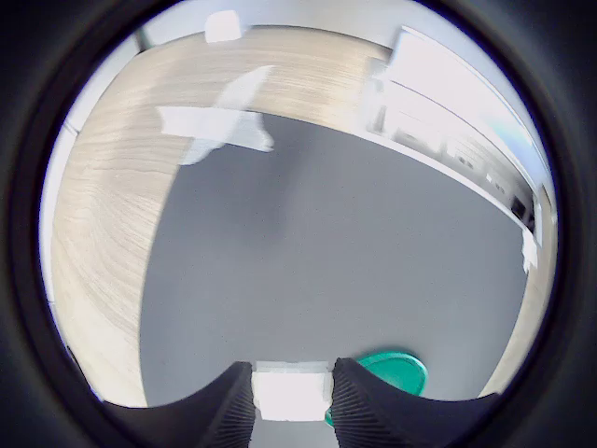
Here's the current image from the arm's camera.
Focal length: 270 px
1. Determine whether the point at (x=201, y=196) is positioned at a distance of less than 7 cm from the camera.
No
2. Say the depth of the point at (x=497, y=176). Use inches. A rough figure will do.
About 7 in
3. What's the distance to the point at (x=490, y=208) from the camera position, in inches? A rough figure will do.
About 7 in
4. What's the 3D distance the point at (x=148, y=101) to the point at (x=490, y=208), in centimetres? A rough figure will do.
About 35 cm
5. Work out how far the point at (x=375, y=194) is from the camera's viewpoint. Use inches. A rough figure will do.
About 7 in
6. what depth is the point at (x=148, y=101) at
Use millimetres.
About 186 mm
